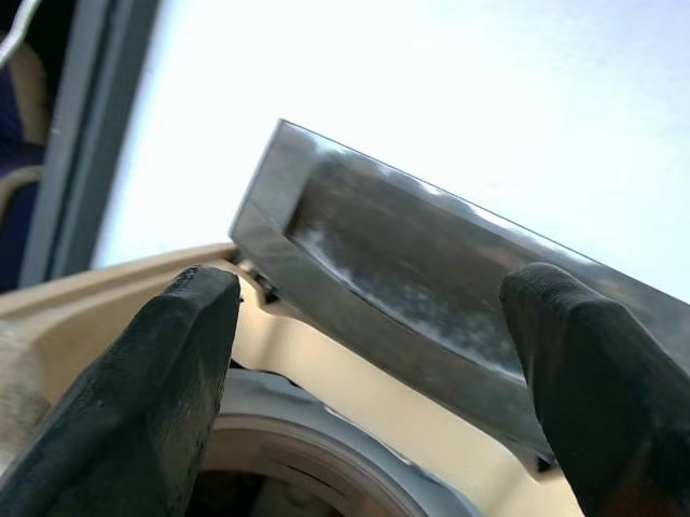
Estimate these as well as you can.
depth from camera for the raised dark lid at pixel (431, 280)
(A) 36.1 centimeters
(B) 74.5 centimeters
(A)
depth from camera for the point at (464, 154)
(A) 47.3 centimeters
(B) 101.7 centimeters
(A)
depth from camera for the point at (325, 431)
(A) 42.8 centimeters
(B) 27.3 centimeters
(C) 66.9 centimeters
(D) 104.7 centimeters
(A)
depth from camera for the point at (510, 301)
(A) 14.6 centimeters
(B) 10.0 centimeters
(B)
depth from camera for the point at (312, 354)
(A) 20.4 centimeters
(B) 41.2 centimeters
(B)
